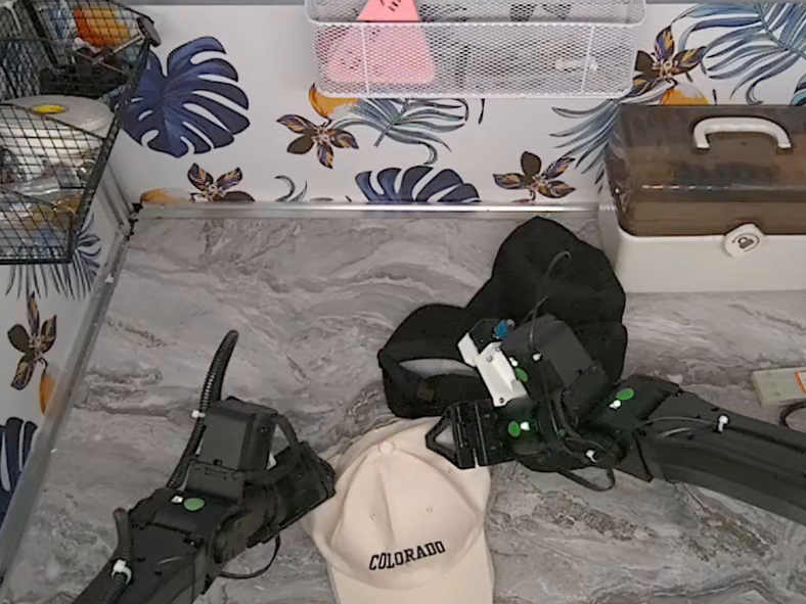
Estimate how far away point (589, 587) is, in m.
0.866
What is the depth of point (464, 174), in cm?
123.4
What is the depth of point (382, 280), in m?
1.145
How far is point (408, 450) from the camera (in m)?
0.814
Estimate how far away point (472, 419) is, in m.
0.752
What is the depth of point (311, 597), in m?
0.860
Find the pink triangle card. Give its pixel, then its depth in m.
(388, 39), 0.937 m
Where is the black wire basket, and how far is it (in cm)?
(1, 160), 85.8 cm
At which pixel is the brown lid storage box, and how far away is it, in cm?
(728, 197), 102.2 cm
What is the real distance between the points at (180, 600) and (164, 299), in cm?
64.6
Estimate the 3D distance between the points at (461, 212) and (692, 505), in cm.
59.2
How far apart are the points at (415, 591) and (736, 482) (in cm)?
38.8
